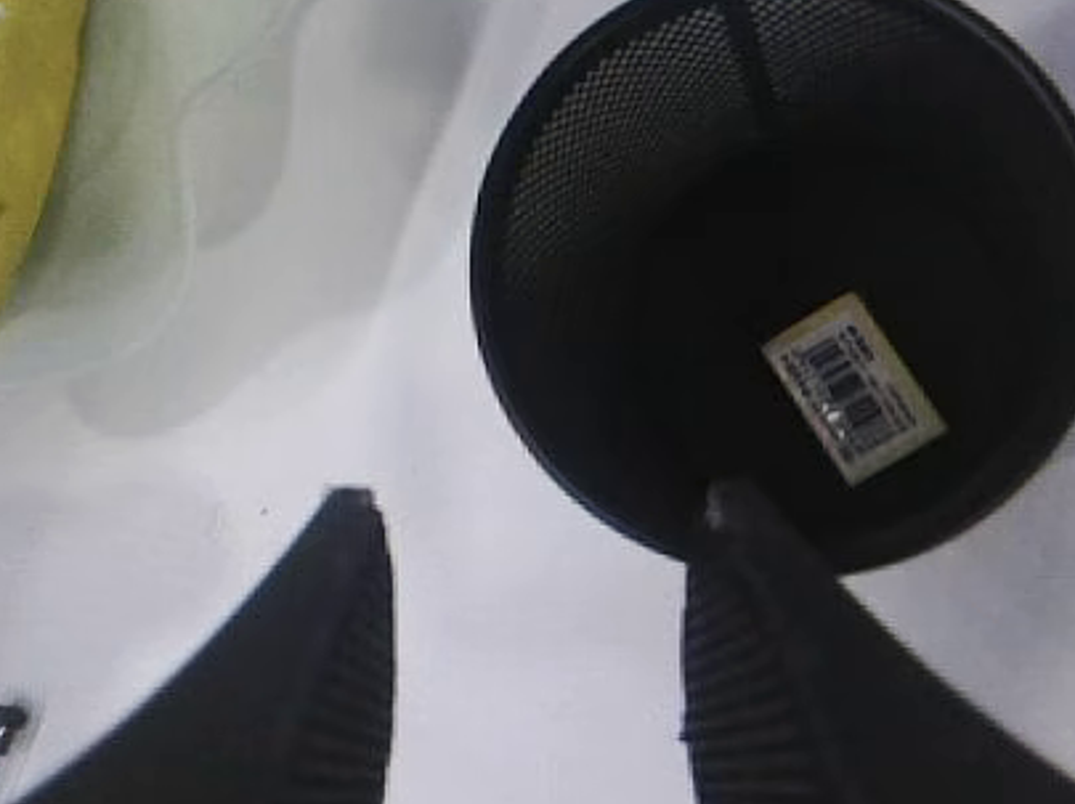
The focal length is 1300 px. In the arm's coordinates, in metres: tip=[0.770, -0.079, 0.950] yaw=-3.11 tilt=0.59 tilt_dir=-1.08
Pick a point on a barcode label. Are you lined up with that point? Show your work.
Barcode label: pixel (853, 388)
Spot straight below the gripper: (640, 478)
Error right in the image ≈ 0.025 m
Error up in the image ≈ 0.011 m
Image right, in the arm's axes = (cos(yaw), sin(yaw)) = (cos(-3.11), sin(-3.11)) = (-1.000, -0.032)
Image up, in the arm's axes = (-sin(yaw), cos(yaw)) = (0.032, -1.000)
Move = error right × image right + error up × image up = 0.025 × (-1.000, -0.032) + 0.011 × (0.032, -1.000) = (-0.025, -0.012) m
Target = tip + move = (0.770, -0.079) + (-0.025, -0.012) = (0.745, -0.091) m
Distance to move = √((-0.025)² + (-0.012)²) = 0.028 m
Lined up (within 0.02 m)? 0.028 ≥ 0.02, so no
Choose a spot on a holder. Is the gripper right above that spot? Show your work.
Holder: pixel (617, 141)
Spot straight below the gripper: (640, 478)
Error right in the image ≈ -0.009 m
Error up in the image ≈ 0.052 m
Image right, in the arm's axes = (cos(yaw), sin(yaw)) = (cos(-3.11), sin(-3.11)) = (-1.000, -0.032)
Image up, in the arm's axes = (-sin(yaw), cos(yaw)) = (0.032, -1.000)
Move = error right × image right + error up × image up = -0.009 × (-1.000, -0.032) + 0.052 × (0.032, -1.000) = (0.011, -0.052) m
Target = tip + move = (0.770, -0.079) + (0.011, -0.052) = (0.781, -0.131) m
Distance to move = √(0.011² + (-0.052)²) = 0.053 m
Lined up (within 0.02 m)? 0.053 ≥ 0.02, so no
